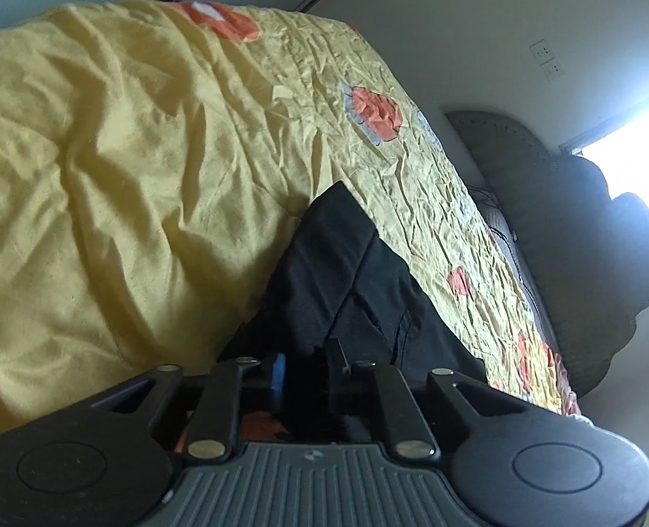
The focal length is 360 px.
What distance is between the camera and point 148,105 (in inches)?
6.44

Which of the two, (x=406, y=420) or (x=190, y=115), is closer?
(x=406, y=420)

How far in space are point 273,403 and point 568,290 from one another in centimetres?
197.7

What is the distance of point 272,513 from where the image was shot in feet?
0.148

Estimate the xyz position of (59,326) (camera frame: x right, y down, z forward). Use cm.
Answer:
(-9.3, 2.2, 9.8)

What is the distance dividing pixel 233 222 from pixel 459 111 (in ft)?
4.718

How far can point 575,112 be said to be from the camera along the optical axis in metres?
1.140

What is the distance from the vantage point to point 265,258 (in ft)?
0.625

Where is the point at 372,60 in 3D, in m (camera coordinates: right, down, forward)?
(0.096, -0.393, 0.601)

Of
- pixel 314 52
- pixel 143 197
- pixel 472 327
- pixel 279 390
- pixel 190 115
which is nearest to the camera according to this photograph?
pixel 279 390

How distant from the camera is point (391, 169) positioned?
0.417 metres

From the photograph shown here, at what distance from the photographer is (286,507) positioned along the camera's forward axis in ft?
0.153

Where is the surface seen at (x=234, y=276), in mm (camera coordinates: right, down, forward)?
(-44, 6, 170)

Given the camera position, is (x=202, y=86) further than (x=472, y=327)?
No

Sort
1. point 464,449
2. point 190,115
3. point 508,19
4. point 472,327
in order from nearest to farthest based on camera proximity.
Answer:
point 464,449
point 190,115
point 472,327
point 508,19

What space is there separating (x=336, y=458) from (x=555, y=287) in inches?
76.80

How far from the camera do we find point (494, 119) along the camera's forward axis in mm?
1281

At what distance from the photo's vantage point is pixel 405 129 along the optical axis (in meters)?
0.555

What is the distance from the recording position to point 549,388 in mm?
864

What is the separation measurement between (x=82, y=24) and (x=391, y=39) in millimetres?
1432

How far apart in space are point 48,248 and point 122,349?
48 mm

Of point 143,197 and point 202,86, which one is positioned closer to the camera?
point 143,197

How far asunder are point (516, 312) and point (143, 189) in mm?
862
